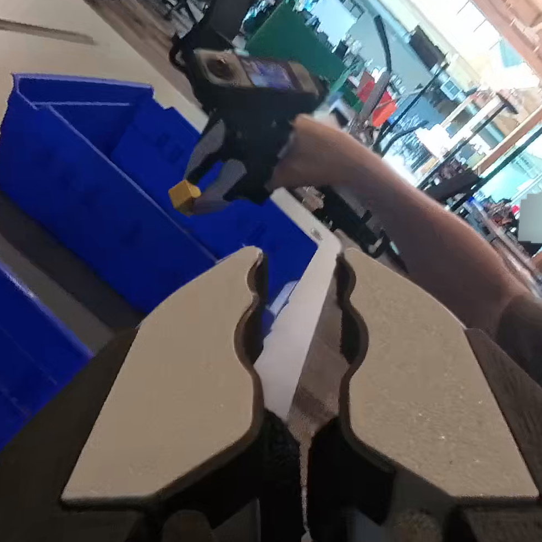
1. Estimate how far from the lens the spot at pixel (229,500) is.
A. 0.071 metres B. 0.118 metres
A. 0.071 metres
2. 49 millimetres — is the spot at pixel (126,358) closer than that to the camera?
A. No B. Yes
A. No
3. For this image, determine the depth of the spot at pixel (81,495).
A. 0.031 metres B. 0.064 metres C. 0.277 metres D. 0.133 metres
B. 0.064 metres
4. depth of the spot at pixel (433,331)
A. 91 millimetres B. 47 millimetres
A. 91 millimetres
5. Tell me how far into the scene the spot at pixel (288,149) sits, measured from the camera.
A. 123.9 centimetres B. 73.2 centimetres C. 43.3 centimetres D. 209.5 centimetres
C. 43.3 centimetres
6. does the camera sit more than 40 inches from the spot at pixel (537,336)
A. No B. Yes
A. No
